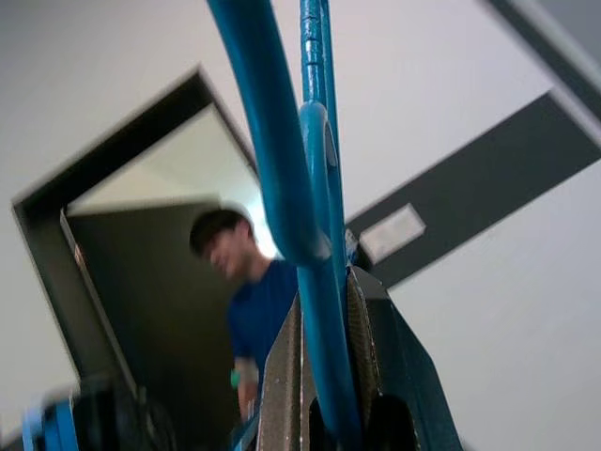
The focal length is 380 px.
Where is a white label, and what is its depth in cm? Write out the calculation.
Position in the image: (380, 240)
Opposite edges: (365, 250), (418, 217)
Size in pixels = sqrt((418 - 365)^2 + (250 - 217)^2) = 62 px
Physical size: about 16.5 cm
Depth = focal length * physical size / size in pixels = 380 * 16.5 / 62 = 101.1 cm
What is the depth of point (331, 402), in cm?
6.5
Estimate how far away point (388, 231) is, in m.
1.02
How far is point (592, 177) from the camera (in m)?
0.94
